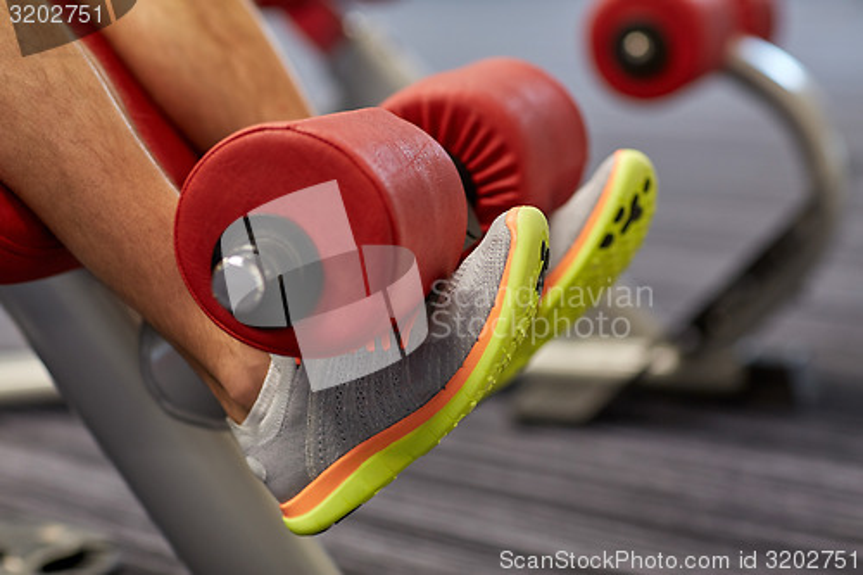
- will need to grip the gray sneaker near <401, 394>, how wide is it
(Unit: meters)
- 0.091 m.
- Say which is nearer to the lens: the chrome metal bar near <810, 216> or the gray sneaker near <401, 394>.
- The gray sneaker.
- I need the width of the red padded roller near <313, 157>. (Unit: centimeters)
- 16.4 cm.
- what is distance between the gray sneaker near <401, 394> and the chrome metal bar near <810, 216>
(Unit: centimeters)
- 97.2 cm.
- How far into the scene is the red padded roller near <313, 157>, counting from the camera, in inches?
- 44.6 in.
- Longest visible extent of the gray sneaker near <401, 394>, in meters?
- 0.282 m.
